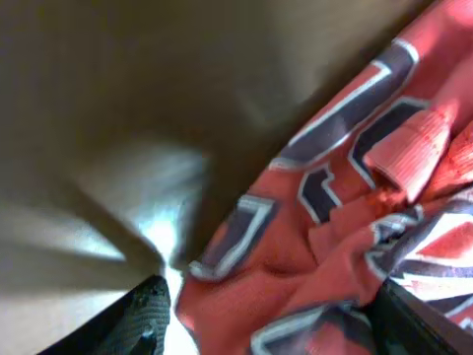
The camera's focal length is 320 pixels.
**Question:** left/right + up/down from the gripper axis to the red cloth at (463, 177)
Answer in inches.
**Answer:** right by 2.3 inches, up by 1.3 inches

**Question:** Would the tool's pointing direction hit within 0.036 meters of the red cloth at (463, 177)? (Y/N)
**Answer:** N

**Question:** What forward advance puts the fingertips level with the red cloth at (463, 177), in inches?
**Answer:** 0.5 inches

